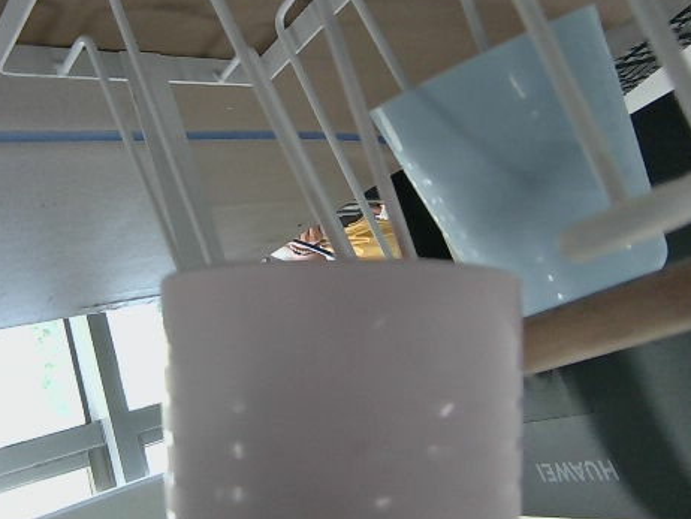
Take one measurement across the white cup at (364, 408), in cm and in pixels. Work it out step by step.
Physical size ~ 5.9 cm
Edge pixels: (165, 408), (519, 408)
Size in pixels = 519 - 165 = 354 px
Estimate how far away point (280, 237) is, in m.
0.696
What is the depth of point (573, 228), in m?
0.094
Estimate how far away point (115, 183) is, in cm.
43.8
